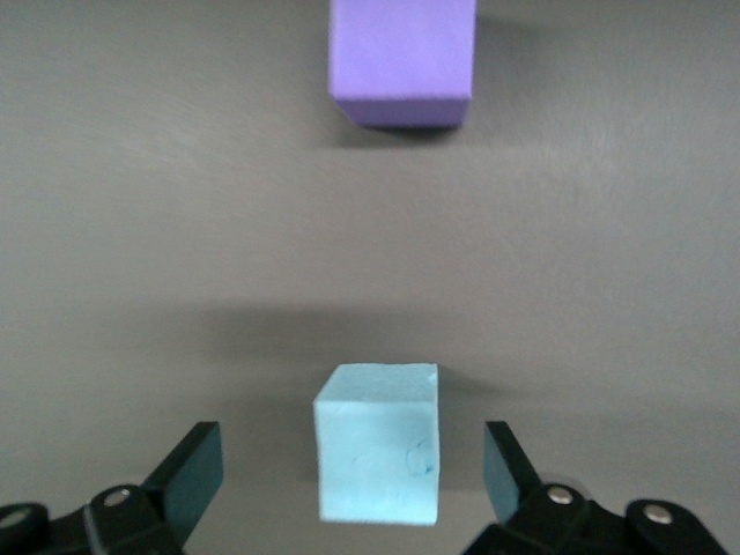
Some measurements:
- the purple block at 404,61 camera distance (centimetres): 18.9
- the blue block at 379,442 camera distance (centimetres): 19.5
- the spot at 177,383 camera distance (centimetres): 28.4
- the spot at 249,201 camera distance (centimetres): 26.4
